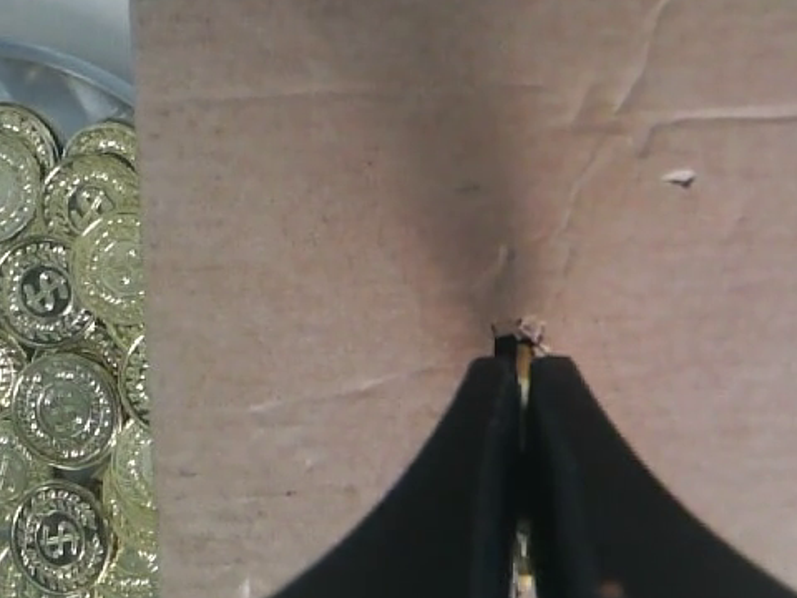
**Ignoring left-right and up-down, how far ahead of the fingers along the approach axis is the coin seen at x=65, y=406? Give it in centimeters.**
Estimated 10.6 cm.

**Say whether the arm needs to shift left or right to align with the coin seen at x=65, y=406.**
Hmm, left.

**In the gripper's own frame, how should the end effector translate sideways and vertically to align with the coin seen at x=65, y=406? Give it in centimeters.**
Go 13.2 cm left and 7.0 cm down.

